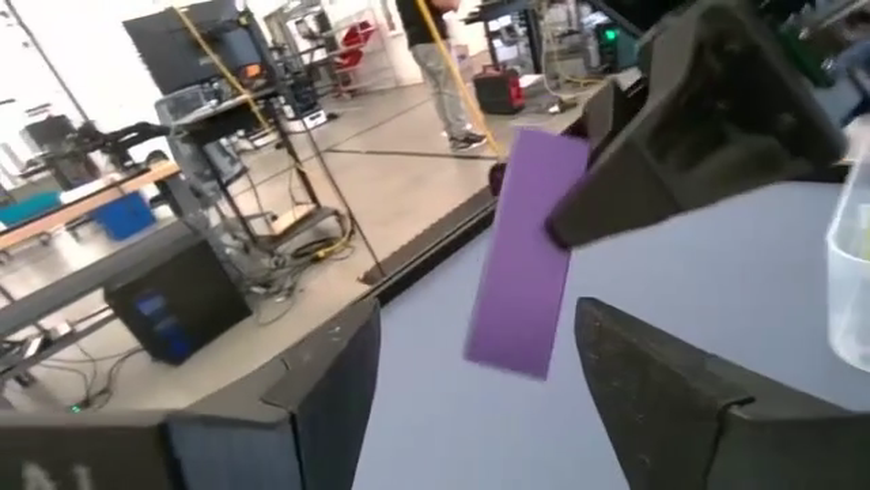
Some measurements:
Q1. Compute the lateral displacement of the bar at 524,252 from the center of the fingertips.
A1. 1.6 cm to the right

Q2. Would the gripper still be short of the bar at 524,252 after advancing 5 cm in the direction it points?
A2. No

